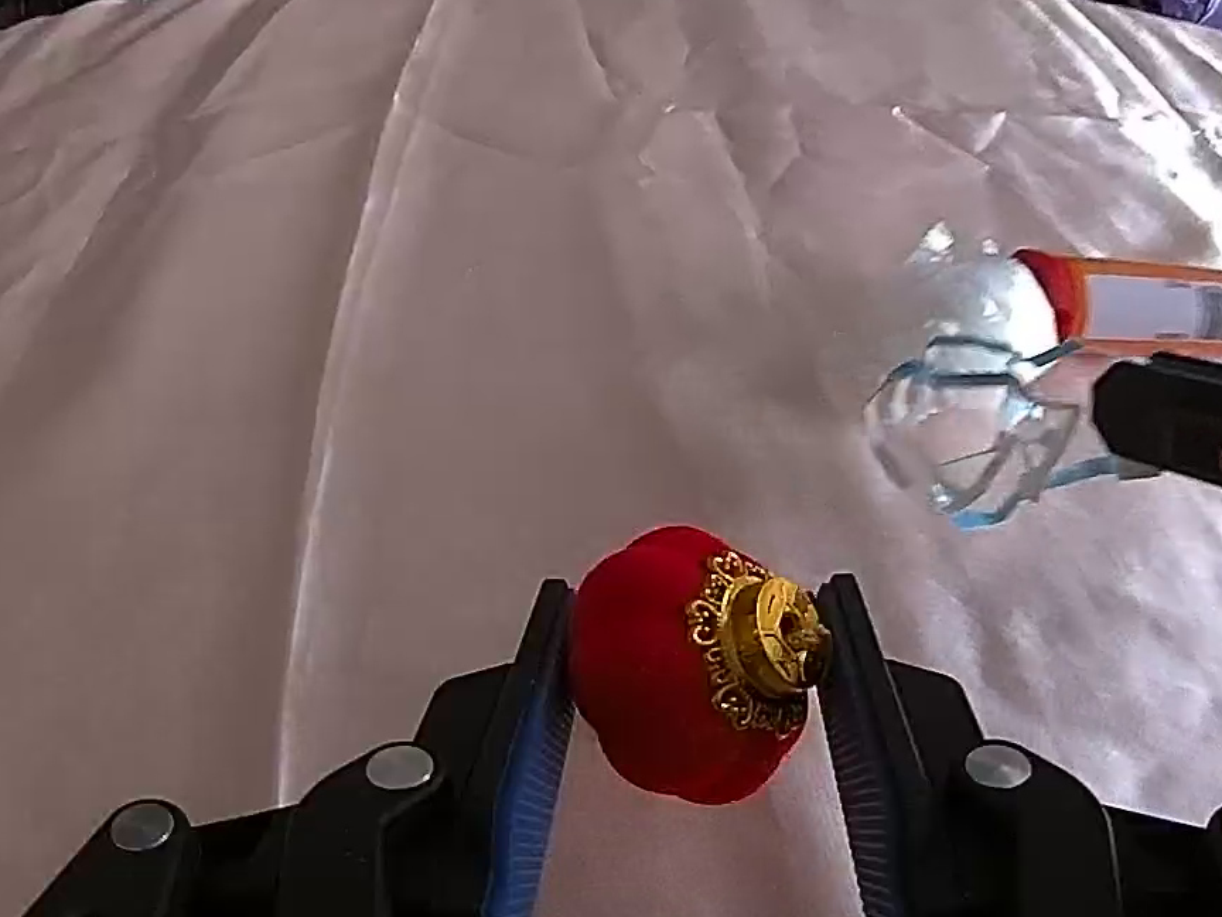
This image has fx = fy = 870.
the red lantern ornament at 688,685 span across (metres): 0.029
camera proximity the red lantern ornament at 688,685 vs the pink tablecloth at 136,353: red lantern ornament
point-to-point distance the red lantern ornament at 688,685–the pink tablecloth at 136,353 (metres): 0.190
